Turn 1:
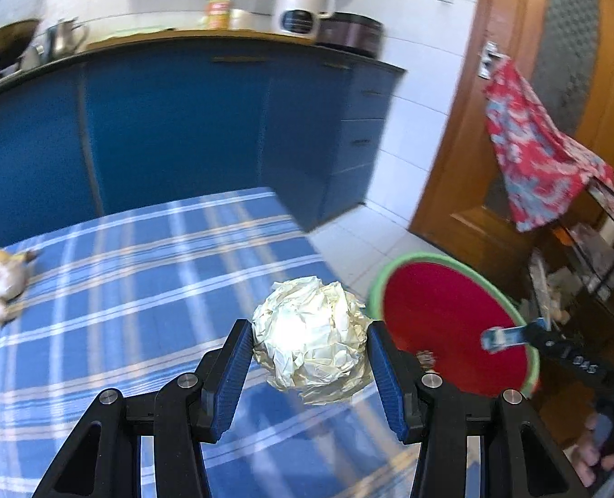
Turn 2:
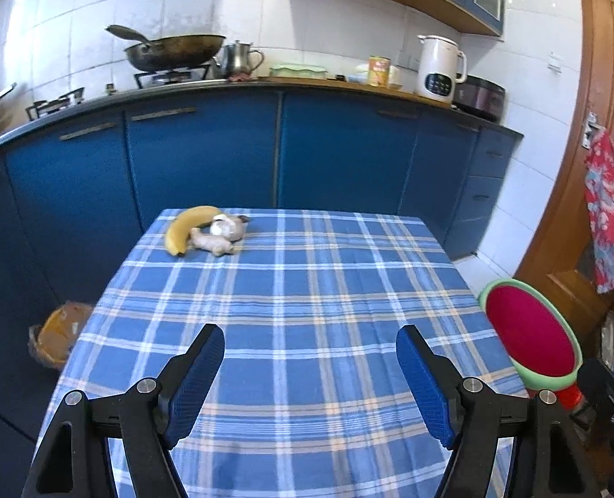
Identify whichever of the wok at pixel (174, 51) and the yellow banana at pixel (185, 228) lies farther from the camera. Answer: It would be the wok.
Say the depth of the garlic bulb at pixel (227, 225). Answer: Roughly 43.7 centimetres.
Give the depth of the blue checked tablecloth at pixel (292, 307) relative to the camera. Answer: Somewhere near 34.4 centimetres.
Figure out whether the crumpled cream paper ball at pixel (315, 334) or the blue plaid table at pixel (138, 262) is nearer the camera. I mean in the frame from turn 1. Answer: I'd say the crumpled cream paper ball.
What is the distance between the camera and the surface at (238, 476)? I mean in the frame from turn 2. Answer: The surface at (238, 476) sits about 16.8 centimetres away.
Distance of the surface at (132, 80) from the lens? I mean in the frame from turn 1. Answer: The camera is 39.6 centimetres from the surface at (132, 80).
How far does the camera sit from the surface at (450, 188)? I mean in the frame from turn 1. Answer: Estimated at 114.6 centimetres.
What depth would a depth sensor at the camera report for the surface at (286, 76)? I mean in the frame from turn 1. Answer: The depth is 68.1 centimetres.
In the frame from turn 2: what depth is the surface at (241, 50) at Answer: About 81.0 centimetres from the camera.
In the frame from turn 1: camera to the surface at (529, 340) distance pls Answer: It's 18.5 centimetres away.
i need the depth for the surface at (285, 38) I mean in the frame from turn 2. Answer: Its depth is about 92.1 centimetres.
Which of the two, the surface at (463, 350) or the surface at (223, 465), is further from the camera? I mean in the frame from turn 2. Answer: The surface at (463, 350) sits farther back.
